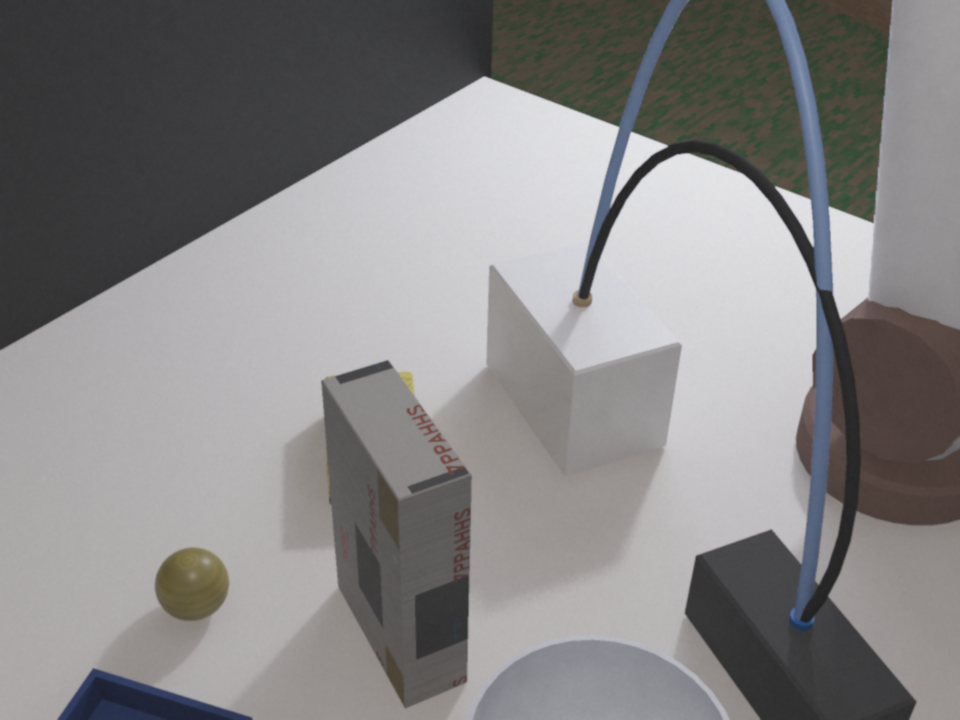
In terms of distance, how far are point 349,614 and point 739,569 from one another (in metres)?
0.230

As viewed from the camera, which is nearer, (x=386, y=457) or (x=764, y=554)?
(x=386, y=457)

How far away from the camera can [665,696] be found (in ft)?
2.151

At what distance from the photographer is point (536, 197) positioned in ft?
3.590

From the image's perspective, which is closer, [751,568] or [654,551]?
[751,568]

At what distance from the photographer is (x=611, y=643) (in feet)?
2.158

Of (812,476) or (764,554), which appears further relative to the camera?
(764,554)

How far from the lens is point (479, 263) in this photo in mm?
1013

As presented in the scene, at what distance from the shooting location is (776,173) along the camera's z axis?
2.558m

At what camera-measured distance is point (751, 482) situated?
0.822 m

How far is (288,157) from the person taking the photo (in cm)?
108.2

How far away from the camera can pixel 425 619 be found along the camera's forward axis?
0.639 meters

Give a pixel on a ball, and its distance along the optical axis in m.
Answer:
(192, 584), 0.697 m

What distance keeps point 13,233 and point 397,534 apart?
448 mm

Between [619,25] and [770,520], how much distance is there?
2.505 m

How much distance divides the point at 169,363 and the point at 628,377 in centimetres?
34.7

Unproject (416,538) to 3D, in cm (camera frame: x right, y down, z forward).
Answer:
(-3.1, 8.7, 59.7)

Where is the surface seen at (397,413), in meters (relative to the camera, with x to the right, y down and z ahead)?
(-0.042, 0.027, 0.620)
